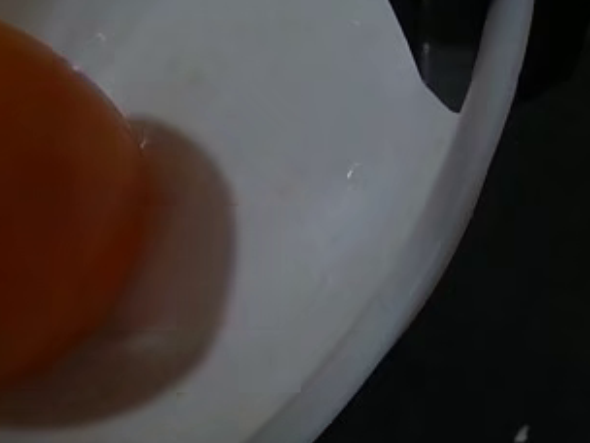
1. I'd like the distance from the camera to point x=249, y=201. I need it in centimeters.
about 13.7 cm
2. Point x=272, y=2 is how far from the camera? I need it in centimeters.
about 14.9 cm
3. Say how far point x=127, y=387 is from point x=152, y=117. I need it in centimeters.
about 5.3 cm
